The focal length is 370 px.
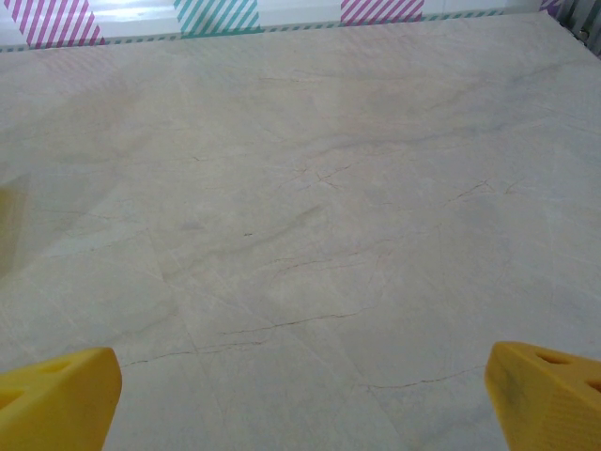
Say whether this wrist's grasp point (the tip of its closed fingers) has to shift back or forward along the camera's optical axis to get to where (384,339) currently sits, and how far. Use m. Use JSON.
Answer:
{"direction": "forward", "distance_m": 0.073}

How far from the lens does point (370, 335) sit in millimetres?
167

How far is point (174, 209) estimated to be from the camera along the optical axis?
0.22 meters

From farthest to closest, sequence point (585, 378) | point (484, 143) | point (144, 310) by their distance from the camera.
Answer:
point (484, 143) → point (144, 310) → point (585, 378)

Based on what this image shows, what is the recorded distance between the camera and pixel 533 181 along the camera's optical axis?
0.22 meters

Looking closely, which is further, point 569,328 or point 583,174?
point 583,174

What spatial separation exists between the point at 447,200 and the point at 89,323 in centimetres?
20.3

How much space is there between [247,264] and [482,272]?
0.393 ft

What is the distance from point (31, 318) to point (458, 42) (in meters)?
0.39

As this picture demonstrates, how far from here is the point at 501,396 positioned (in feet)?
0.29

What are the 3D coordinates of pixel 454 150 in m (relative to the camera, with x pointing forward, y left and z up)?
(0.244, -0.105, 0.051)

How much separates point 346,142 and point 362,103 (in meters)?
0.05

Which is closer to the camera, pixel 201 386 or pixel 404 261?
pixel 201 386

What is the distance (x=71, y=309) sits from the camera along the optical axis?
18.2 centimetres

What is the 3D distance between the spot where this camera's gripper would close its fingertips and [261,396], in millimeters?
71

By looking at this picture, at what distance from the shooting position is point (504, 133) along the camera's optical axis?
253 millimetres

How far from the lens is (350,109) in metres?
0.28

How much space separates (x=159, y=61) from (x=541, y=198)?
0.33 meters

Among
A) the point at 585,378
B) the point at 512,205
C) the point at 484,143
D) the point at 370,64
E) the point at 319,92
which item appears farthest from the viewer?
the point at 370,64

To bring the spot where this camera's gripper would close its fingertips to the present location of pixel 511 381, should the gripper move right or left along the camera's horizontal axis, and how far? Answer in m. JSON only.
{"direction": "right", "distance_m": 0.048}

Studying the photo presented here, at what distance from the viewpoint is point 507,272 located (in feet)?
0.60

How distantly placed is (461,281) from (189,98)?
24.5cm

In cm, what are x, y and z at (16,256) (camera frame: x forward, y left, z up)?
(20.5, 15.7, -1.6)

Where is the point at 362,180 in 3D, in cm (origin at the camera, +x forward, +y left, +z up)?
(23.0, -4.1, 2.9)

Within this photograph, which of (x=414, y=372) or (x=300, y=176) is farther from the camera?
(x=300, y=176)

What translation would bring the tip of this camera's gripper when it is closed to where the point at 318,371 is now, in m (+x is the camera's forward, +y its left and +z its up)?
(0.065, -0.008, -0.027)

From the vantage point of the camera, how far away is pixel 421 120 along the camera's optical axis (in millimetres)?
267
